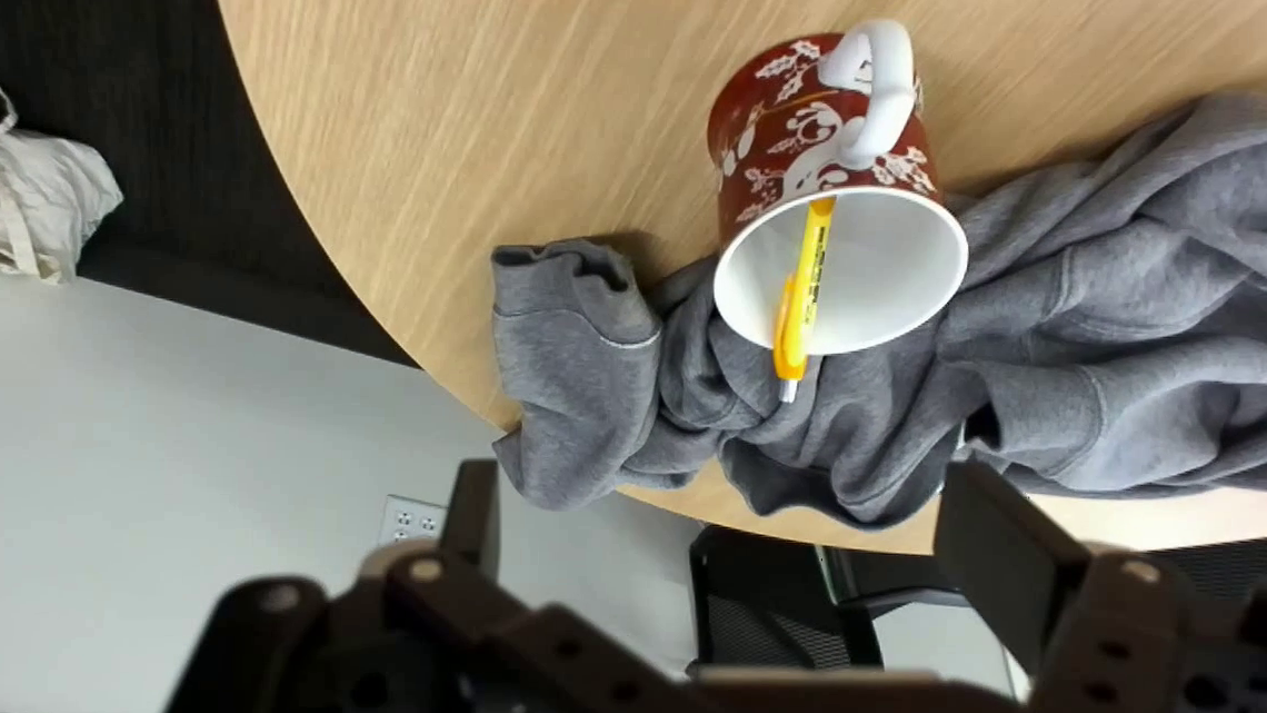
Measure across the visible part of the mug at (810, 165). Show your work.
Real size ~ 12.5 cm
Edge pixels: (777, 46), (862, 347)
Apparent size = sqrt((862 - 777)**2 + (347 - 46)**2) = 313 px
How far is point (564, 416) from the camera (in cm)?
50.7
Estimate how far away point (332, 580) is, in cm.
137.0
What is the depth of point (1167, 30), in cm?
31.2
